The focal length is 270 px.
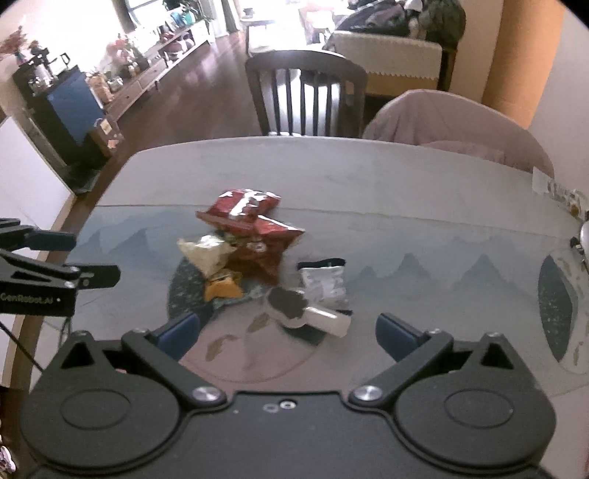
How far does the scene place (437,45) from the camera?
1167mm

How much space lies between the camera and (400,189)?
1.413ft

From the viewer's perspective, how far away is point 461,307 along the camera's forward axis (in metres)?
0.32

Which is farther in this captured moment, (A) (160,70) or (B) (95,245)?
(A) (160,70)

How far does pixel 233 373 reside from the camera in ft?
1.05

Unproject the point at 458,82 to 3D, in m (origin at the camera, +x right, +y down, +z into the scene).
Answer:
(1.209, -1.202, 1.400)

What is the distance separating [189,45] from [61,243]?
3.95 meters

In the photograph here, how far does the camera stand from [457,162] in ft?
1.48

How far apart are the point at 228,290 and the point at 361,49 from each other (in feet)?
5.66

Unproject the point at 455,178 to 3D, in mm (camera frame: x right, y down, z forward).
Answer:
(311, -136, 431)

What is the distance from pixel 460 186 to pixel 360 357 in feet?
1.17

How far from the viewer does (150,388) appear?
2.11 inches

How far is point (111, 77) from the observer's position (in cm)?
199.3

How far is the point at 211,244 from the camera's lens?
369 millimetres

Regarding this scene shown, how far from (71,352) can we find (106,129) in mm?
2521

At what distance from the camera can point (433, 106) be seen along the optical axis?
0.55 m

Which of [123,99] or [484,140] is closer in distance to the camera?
[484,140]

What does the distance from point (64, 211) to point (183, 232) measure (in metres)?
2.04

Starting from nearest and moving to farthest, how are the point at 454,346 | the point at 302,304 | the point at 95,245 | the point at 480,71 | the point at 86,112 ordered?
1. the point at 454,346
2. the point at 302,304
3. the point at 95,245
4. the point at 480,71
5. the point at 86,112

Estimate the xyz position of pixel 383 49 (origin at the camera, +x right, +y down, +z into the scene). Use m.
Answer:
(0.591, -1.257, 1.293)

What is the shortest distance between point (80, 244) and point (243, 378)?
458mm

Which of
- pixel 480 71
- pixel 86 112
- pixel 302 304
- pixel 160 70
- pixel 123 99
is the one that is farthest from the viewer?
pixel 160 70

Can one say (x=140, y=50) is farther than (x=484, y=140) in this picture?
Yes
